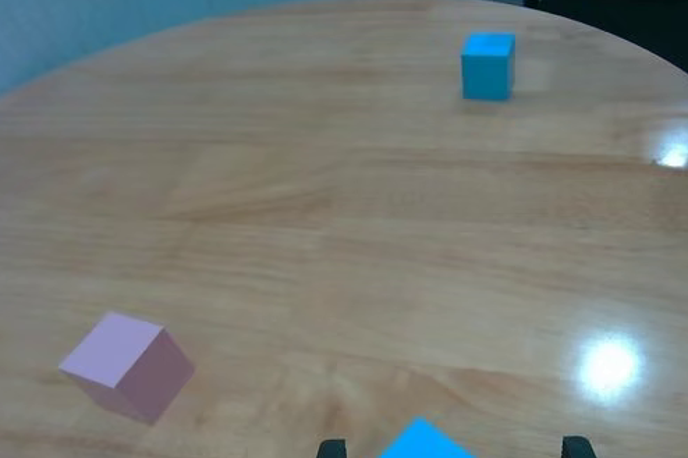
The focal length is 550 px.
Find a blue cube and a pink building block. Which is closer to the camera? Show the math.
Blue cube: at (489, 52), depth ≈ 33.7 cm
Pink building block: at (127, 362), depth ≈ 20.8 cm
Depths: 20.8 < 33.7
Answer: pink building block
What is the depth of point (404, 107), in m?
0.363
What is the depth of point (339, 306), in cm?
25.6
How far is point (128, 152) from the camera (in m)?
0.366
